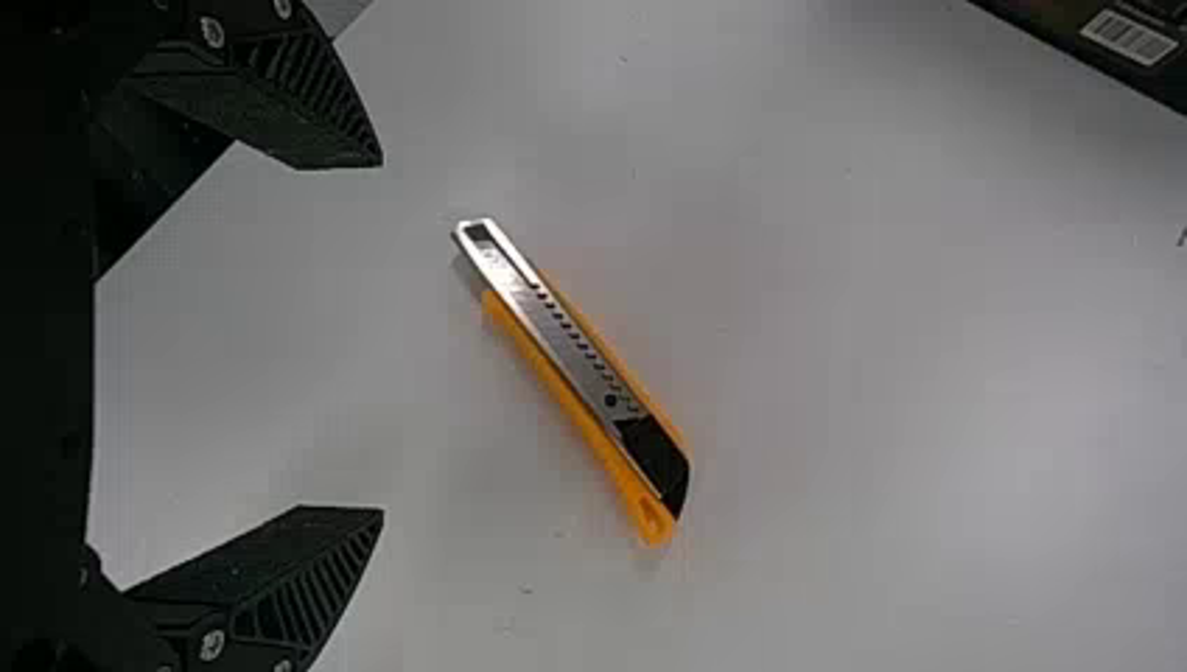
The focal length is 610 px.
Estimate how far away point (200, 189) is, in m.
0.258
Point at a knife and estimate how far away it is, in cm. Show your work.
Pixel: (580, 376)
Edges: (474, 219), (679, 513)
Size in pixels = √((679 - 474)² + (513 - 219)²) = 358 px
Real size ≈ 15.0 cm
Distance = focal length · real size / size in pixels = 610 · 15.0 / 358 = 25.6 cm
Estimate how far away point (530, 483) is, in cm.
24.3
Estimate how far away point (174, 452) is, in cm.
22.4
